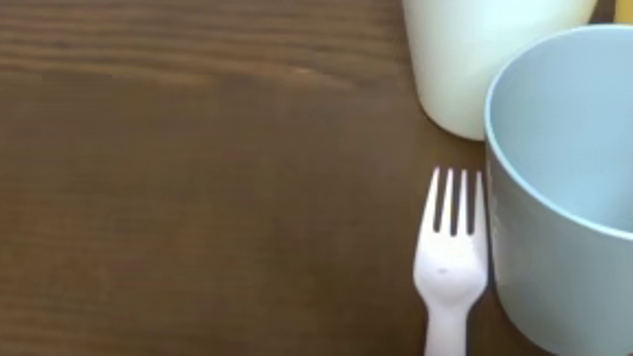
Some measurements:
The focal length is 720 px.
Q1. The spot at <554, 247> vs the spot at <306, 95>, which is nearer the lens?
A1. the spot at <554, 247>

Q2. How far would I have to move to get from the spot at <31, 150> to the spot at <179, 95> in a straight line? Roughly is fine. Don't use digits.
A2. six centimetres

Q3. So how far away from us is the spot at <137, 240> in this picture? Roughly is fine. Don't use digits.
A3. twenty-seven centimetres

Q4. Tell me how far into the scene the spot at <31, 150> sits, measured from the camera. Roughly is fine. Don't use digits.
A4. thirty-one centimetres

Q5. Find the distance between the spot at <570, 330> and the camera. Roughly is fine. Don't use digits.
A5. twenty centimetres

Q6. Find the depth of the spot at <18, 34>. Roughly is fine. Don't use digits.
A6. thirty-six centimetres

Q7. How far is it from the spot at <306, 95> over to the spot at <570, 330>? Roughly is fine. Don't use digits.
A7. sixteen centimetres

